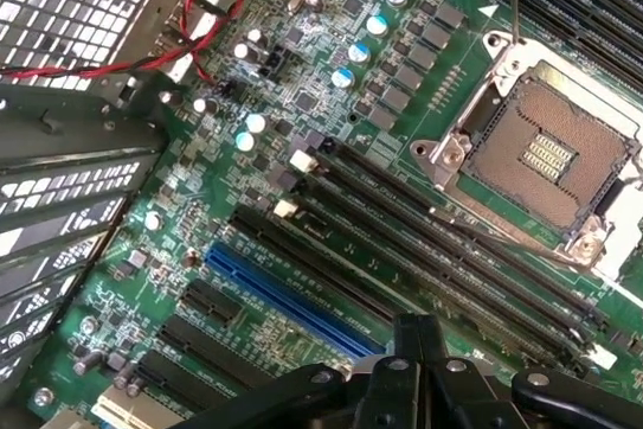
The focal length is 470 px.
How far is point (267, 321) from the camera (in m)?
0.21
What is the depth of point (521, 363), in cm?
20.6
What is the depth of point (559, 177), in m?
0.20
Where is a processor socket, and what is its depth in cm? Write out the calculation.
Pixel: (545, 147)
Edge pixels: (491, 118), (605, 193)
Span in pixels = √((605 − 491)² + (193 − 118)²) = 136 px
True span ≈ 5.9 cm
Depth = focal length × true span / span in pixels = 470 × 5.9 / 136 = 20.4 cm
